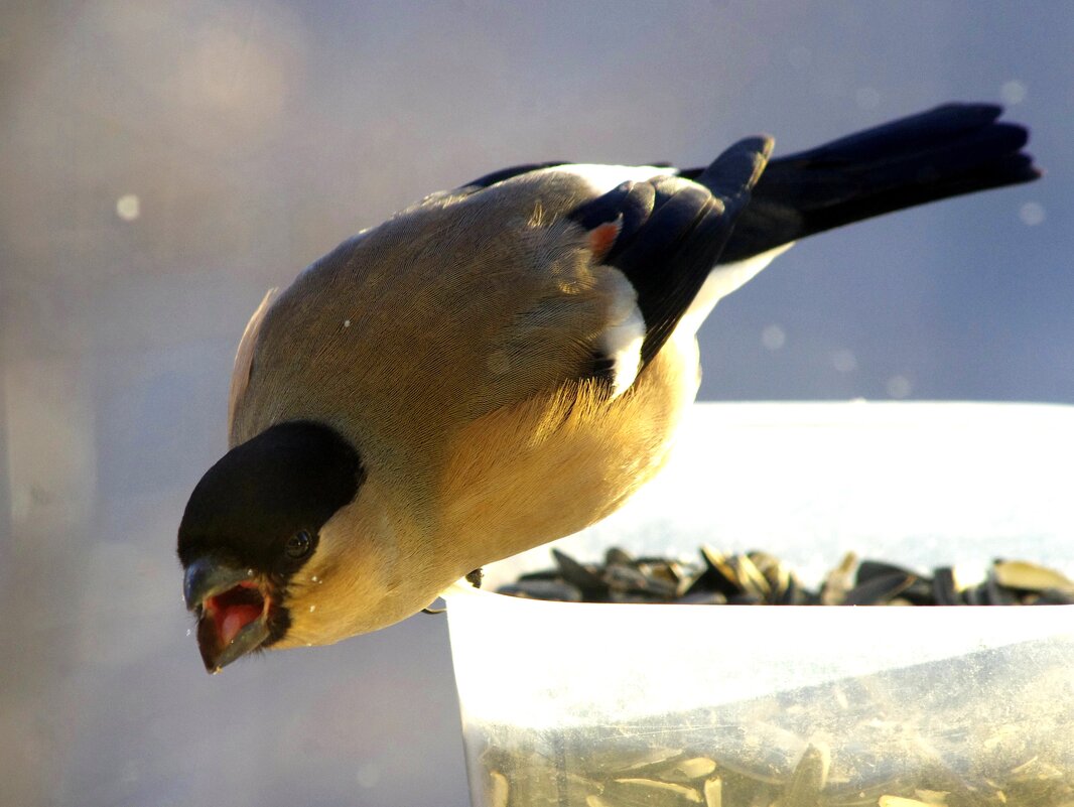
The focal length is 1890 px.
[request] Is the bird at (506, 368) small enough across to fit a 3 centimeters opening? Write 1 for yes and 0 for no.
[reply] 0
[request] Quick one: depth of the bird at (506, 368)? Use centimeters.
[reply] 29.5 centimeters
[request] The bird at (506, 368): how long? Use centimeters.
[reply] 14.5 centimeters
